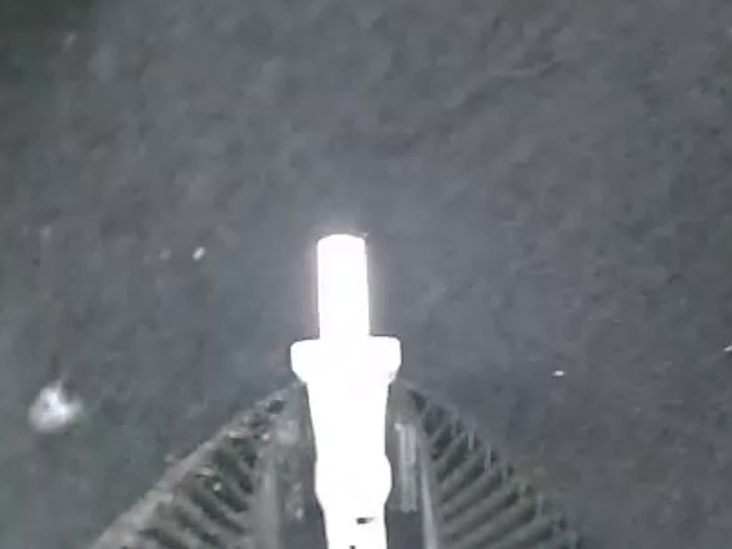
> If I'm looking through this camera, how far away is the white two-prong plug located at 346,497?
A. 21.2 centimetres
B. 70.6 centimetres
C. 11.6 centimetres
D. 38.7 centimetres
C. 11.6 centimetres
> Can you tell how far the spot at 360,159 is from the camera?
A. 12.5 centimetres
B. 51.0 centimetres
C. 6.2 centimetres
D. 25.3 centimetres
A. 12.5 centimetres
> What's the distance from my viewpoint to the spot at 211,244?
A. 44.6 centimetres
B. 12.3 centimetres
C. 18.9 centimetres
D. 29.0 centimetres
B. 12.3 centimetres
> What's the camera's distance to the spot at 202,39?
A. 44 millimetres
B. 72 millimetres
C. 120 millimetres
C. 120 millimetres
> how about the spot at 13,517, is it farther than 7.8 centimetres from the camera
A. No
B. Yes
B. Yes
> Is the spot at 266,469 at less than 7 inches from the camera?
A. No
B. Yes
B. Yes
